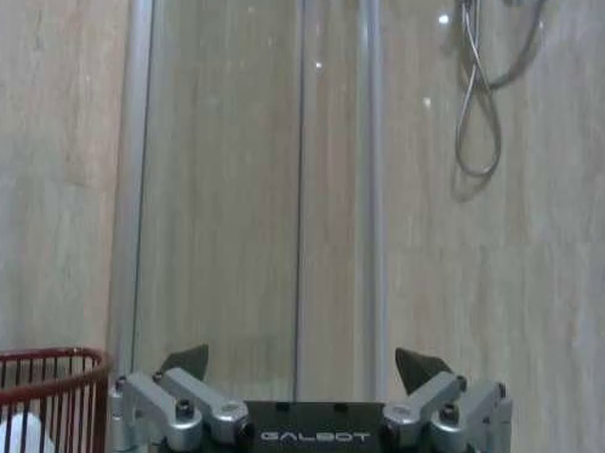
Can you estimate how far the point at (x=11, y=178) is from the point at (x=15, y=16)? (Unit: cm) Number only.
=> 19.4
Is the point at (x=445, y=62) at a shallower depth than the point at (x=507, y=340)? (Y/N)
=> N
The point at (x=11, y=178) is how far from the camera? (Unit: cm) Number only.
=> 58.3
How far from the camera would you say the point at (x=456, y=320) is? (Unit: cm) Number only.
=> 116.9
Next, the distance between the point at (x=456, y=320) and the point at (x=507, y=340). (Unit: cm) Number only.
=> 13.4
Along the viewing direction, how far away is the point at (x=4, y=284)? (Unit: cm) Number only.
=> 56.9
What's the camera depth reading for the point at (x=318, y=198)? (Unit: cm) Number only.
=> 52.3
Check whether the distance from the camera to the point at (x=15, y=16) exceeds 100 cm. (Y/N)
=> N
